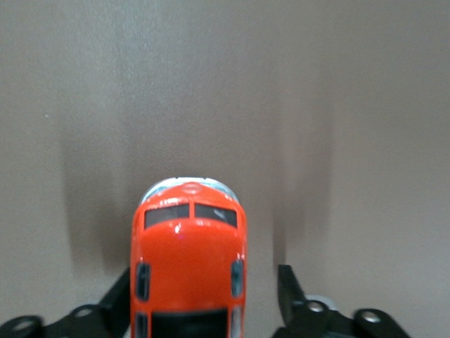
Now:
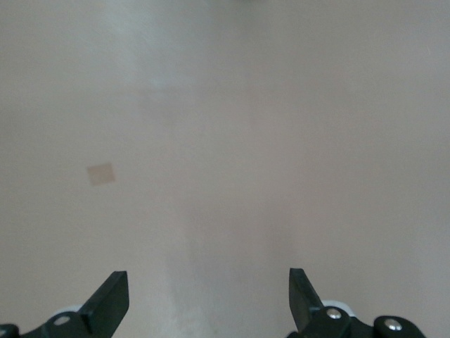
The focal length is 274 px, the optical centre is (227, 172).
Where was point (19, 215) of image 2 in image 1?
out of view
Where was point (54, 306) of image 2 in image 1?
out of view
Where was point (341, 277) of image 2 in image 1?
[376, 250]
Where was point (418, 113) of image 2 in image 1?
out of view
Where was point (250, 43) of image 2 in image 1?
out of view
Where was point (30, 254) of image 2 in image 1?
out of view
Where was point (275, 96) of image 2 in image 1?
out of view
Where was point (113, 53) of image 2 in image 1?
out of view
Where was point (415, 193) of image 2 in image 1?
out of view
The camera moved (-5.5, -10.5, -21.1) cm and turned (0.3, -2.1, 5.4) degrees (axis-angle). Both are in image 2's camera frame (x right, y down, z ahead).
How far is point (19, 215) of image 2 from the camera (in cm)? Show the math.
Same point in image 1: out of view, so can't triangulate
Depth by eye ≈ 31.6 cm
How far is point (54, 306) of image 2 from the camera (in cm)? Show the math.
Same point in image 1: out of view, so can't triangulate
Depth by eye ≈ 32.6 cm
